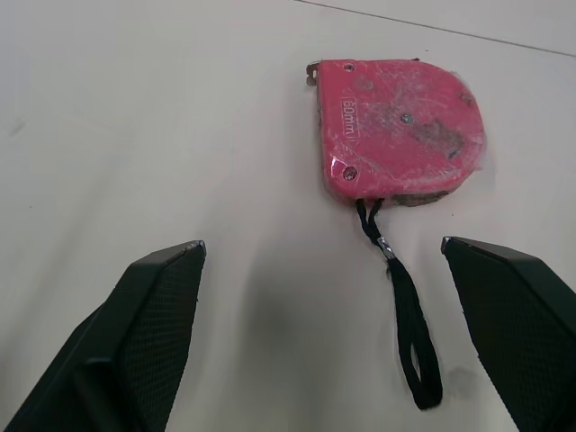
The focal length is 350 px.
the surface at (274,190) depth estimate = 144 mm
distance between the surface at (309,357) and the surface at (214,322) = 34 mm
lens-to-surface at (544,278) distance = 68 mm
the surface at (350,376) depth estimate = 114 mm
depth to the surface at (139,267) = 73 mm
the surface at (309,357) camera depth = 116 mm
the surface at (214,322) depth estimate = 121 mm
